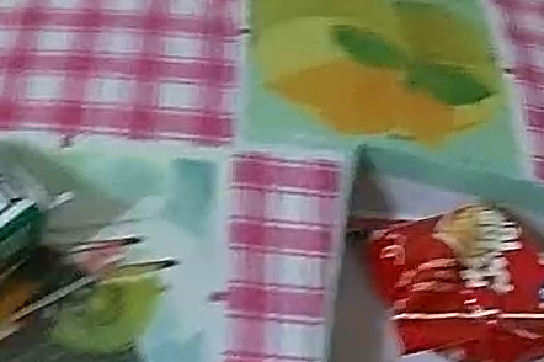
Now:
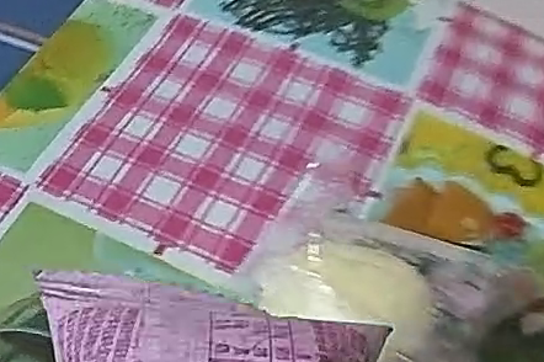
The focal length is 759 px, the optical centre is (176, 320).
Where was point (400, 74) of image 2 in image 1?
out of view
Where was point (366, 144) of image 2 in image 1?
out of view
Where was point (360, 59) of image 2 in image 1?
out of view
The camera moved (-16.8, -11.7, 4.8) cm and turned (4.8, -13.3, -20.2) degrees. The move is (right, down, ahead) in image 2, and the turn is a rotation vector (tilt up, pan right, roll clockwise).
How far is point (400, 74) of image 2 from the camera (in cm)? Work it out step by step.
In image 1: out of view, so can't triangulate
Estimated depth ≈ 33.2 cm
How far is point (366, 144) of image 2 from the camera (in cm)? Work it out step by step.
In image 1: out of view, so can't triangulate
Estimated depth ≈ 31.6 cm
